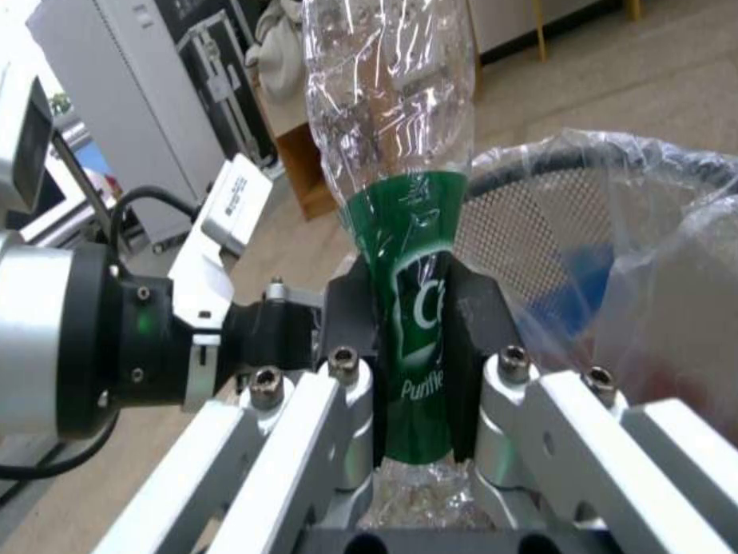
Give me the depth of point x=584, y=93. 1223 mm.
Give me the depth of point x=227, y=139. 2356 mm.
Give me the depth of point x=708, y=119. 862 mm.
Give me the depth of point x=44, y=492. 1103 mm.
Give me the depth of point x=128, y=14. 1721 mm.
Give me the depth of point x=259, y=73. 1270 mm.
